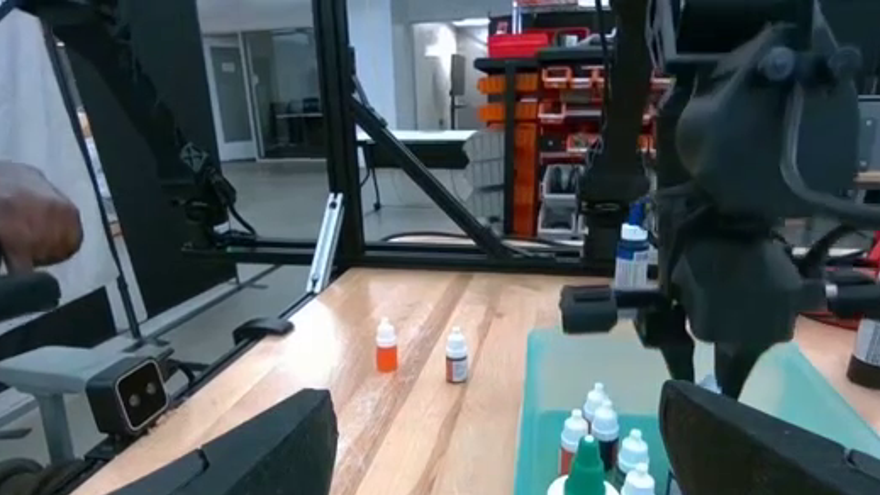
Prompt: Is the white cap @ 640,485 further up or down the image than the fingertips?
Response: down

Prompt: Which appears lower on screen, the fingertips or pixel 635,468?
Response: pixel 635,468

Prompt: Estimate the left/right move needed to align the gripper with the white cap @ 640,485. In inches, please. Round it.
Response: right: 4 inches

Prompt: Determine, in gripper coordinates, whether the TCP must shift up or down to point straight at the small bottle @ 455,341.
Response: down

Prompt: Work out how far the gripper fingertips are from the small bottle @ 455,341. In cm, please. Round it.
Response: 37 centimetres

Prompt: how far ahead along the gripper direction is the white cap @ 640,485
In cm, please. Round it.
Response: 14 centimetres

